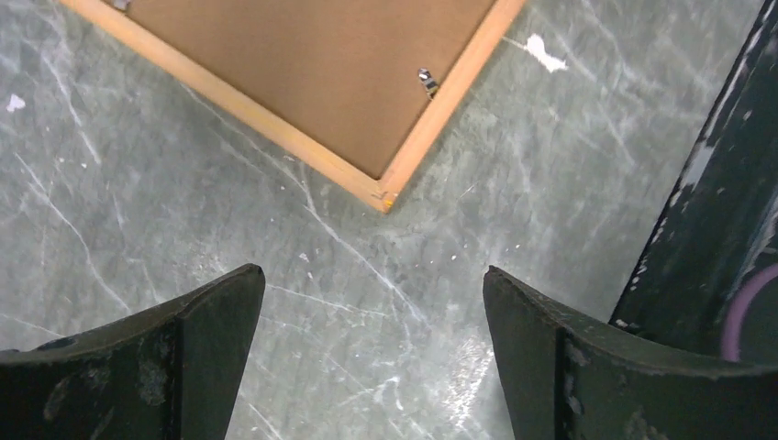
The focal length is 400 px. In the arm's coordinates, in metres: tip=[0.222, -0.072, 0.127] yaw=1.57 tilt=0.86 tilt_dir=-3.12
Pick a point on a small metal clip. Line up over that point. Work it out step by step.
Small metal clip: at (427, 82)
Where the gripper would land: (384, 244)
Gap right in the picture ≈ 0.027 m
Gap up in the picture ≈ 0.106 m
Picture right, in the arm's axes = (cos(yaw), sin(yaw)) = (cos(1.57), sin(1.57)) = (0.001, 1.000)
Picture up, in the arm's axes = (-sin(yaw), cos(yaw)) = (-1.000, 0.001)
Move = gap right × picture right + gap up × picture up = 0.027 × (0.001, 1.000) + 0.106 × (-1.000, 0.001) = (-0.106, 0.027) m
Target = tip + move = (0.222, -0.072) + (-0.106, 0.027) = (0.116, -0.045) m
Distance to move = √((-0.106)² + 0.027²) = 0.109 m
Lined up before the move (within 0.02 m)? 0.109 ≥ 0.02, so no
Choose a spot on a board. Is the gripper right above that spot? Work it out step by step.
Board: at (306, 64)
Where the gripper would land: (384, 244)
Gap right in the picture ≈ -0.052 m
Gap up in the picture ≈ 0.117 m
Picture right, in the arm's axes = (cos(yaw), sin(yaw)) = (cos(1.57), sin(1.57)) = (0.001, 1.000)
Picture up, in the arm's axes = (-sin(yaw), cos(yaw)) = (-1.000, 0.001)
Move = gap right × picture right + gap up × picture up = -0.052 × (0.001, 1.000) + 0.117 × (-1.000, 0.001) = (-0.117, -0.052) m
Target = tip + move = (0.222, -0.072) + (-0.117, -0.052) = (0.105, -0.124) m
Distance to move = √((-0.117)² + (-0.052)²) = 0.128 m
Lined up (within 0.02 m)? 0.128 ≥ 0.02, so no
